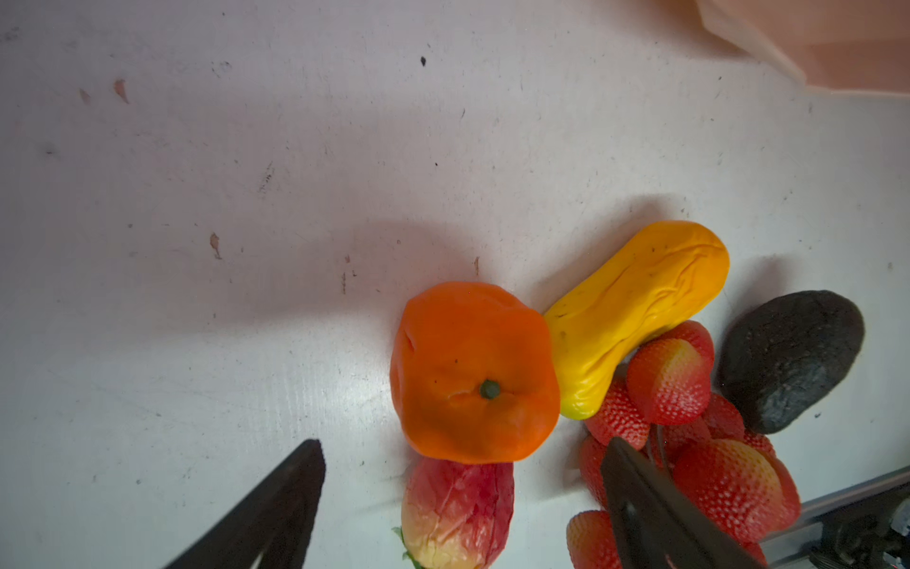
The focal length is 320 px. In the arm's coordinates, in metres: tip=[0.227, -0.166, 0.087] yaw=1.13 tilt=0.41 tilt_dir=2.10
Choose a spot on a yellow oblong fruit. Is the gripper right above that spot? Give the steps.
Yellow oblong fruit: at (661, 279)
Spot straight below the gripper: (444, 435)
Gap right in the picture ~ 0.113 m
Gap up in the picture ~ 0.042 m
Picture right, in the arm's axes = (cos(yaw), sin(yaw)) = (cos(1.13), sin(1.13)) = (0.427, 0.904)
Picture up, in the arm's axes = (-sin(yaw), cos(yaw)) = (-0.904, 0.427)
Move = gap right * picture right + gap up * picture up = 0.113 * (0.427, 0.904) + 0.042 * (-0.904, 0.427) = (0.010, 0.120) m
Goal = tip + move = (0.227, -0.166) + (0.010, 0.120) = (0.237, -0.046) m
Length of the move = sqrt(0.010**2 + 0.120**2) = 0.120 m
Lined up (within 0.02 m)? 0.120 >= 0.02, so no
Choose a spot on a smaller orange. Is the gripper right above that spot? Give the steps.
Smaller orange: at (475, 386)
Spot straight below the gripper: (444, 435)
Gap right in the picture ~ 0.011 m
Gap up in the picture ~ 0.014 m
Picture right, in the arm's axes = (cos(yaw), sin(yaw)) = (cos(1.13), sin(1.13)) = (0.427, 0.904)
Picture up, in the arm's axes = (-sin(yaw), cos(yaw)) = (-0.904, 0.427)
Move = gap right * picture right + gap up * picture up = 0.011 * (0.427, 0.904) + 0.014 * (-0.904, 0.427) = (-0.008, 0.016) m
Goal = tip + move = (0.227, -0.166) + (-0.008, 0.016) = (0.219, -0.150) m
Length of the move = sqrt((-0.008)**2 + 0.016**2) = 0.018 m
Lined up (within 0.02 m)? 0.018 < 0.02, so yes
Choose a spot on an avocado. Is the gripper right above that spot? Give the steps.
Avocado: at (791, 346)
Spot straight below the gripper: (444, 435)
Gap right in the picture ~ 0.222 m
Gap up in the picture ~ -0.001 m
Picture right, in the arm's axes = (cos(yaw), sin(yaw)) = (cos(1.13), sin(1.13)) = (0.427, 0.904)
Picture up, in the arm's axes = (-sin(yaw), cos(yaw)) = (-0.904, 0.427)
Move = gap right * picture right + gap up * picture up = 0.222 * (0.427, 0.904) + (-0.001) * (-0.904, 0.427) = (0.096, 0.200) m
Goal = tip + move = (0.227, -0.166) + (0.096, 0.200) = (0.323, 0.034) m
Length of the move = sqrt(0.096**2 + 0.200**2) = 0.222 m
Lined up (within 0.02 m)? 0.222 >= 0.02, so no
